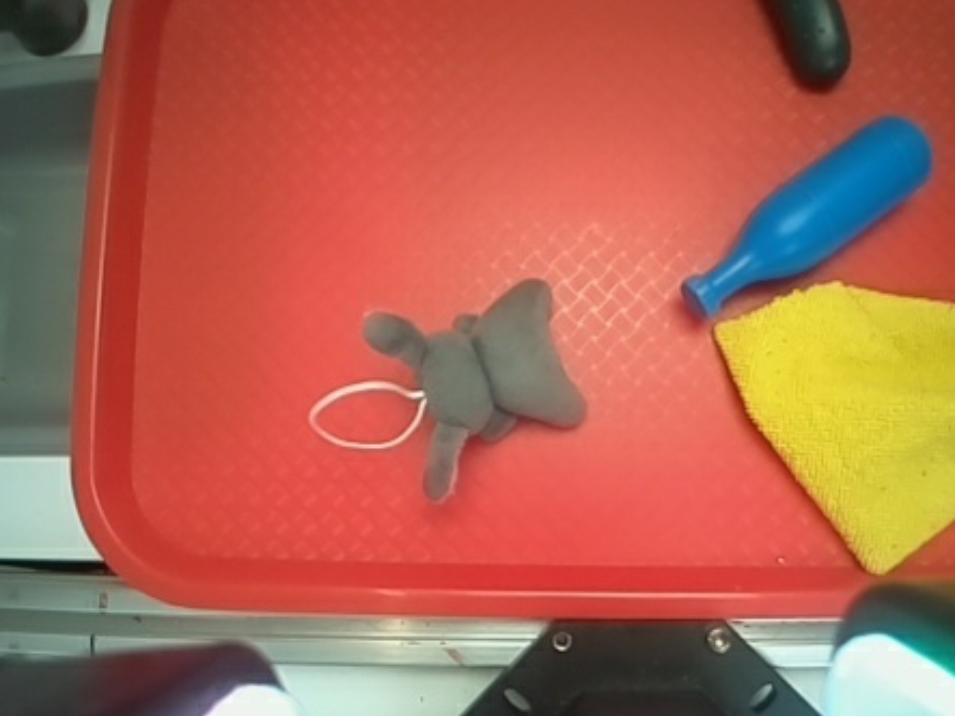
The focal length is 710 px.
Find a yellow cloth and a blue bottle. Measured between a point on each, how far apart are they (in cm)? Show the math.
Yellow cloth: at (882, 395), depth ≈ 26.3 cm
Blue bottle: at (863, 177), depth ≈ 27.8 cm
Offset in the image plane ≈ 8.7 cm
Depth offset = 27.8 - 26.3 = 1.5 cm
Straight-line distance = sqrt(offset in the image plane^2 + depth offset^2) = sqrt(8.7^2 + 1.5^2) = 8.8 cm
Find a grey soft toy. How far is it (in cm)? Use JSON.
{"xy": [490, 372], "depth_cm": 27.2}
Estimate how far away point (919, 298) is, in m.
0.29
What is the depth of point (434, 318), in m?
0.29
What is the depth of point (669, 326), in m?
0.29
